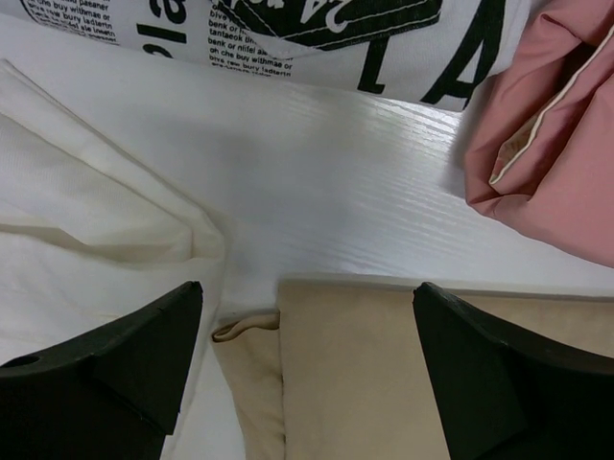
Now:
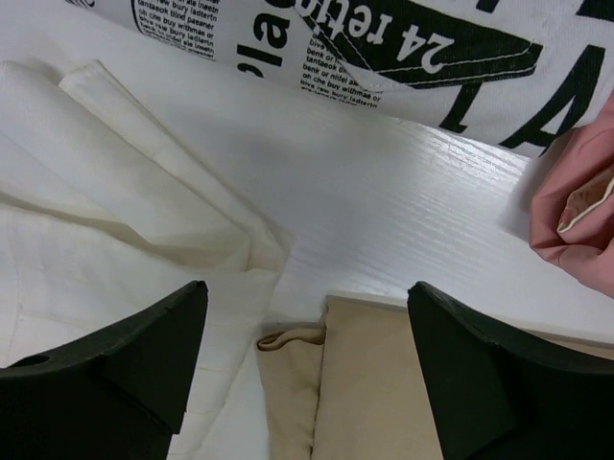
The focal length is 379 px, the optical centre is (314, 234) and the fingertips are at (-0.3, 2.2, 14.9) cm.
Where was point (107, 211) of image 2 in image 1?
[36, 216]
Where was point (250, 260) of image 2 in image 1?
[194, 251]
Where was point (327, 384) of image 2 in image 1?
[288, 369]
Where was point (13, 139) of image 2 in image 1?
out of view
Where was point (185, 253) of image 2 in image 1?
[124, 250]
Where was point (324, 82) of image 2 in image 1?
[233, 55]
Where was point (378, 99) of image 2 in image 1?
[290, 66]
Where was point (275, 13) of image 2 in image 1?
out of view
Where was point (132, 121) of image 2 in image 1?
[50, 119]
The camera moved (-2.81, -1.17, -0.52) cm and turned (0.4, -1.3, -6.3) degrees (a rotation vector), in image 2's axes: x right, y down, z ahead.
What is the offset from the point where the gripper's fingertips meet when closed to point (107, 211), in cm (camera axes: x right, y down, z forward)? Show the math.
In image 1: (36, 216)
Lens distortion: small
Corrected for the turn = (36, 216) rotated by (-0.4, 1.3, 6.3) degrees = (53, 189)
Disparity in x = 53 - 107 = -54 px
Pixels from centre = 53 - 314 = -261 px
Depth = (focal length * move right - pixels from centre * move ahead) / disparity = (379 * (-2.81) - (-261) * (-0.52)) / (-54) = (-1064.99 - 135.72) / (-54) = -1200.71 / (-54) = 22.2 cm
Right of the camera = (x - centre x) * depth / focal length = (107 - 314) * 22.2 / 379 = -12.1 cm
Down from the camera = (y - centre y) * depth / focal length = (211 - 234) * 22.2 / 379 = -1.3 cm
Offset = (right, down, depth) - fingertips = (-12.1, -1.3, 22.2) - (-0.3, 2.2, 14.9) = (-11.8, -3.5, 7.3) cm
Is that point where the fingertips would close? no
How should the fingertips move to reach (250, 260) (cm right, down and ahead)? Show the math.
In image 1: (194, 251)
Lens distortion: small
Corrected for the turn = (194, 251) rotated by (-0.4, 1.3, 6.3) degrees = (202, 241)
Disparity in x = 202 - 250 = -48 px
Pixels from centre = 202 - 314 = -112 px
Depth = (focal length * move right - pixels from centre * move ahead) / disparity = (379 * (-2.81) - (-112) * (-0.52)) / (-48) = (-1064.99 - 58.24) / (-48) = -1123.23 / (-48) = 23.4 cm
Right of the camera = (x - centre x) * depth / focal length = (250 - 314) * 23.4 / 379 = -4.0 cm
Down from the camera = (y - centre y) * depth / focal length = (260 - 234) * 23.4 / 379 = 1.6 cm
Offset = (right, down, depth) - fingertips = (-4.0, 1.6, 23.4) - (-0.3, 2.2, 14.9) = (-3.7, -0.6, 8.5) cm
Is that point where the fingertips would close? no
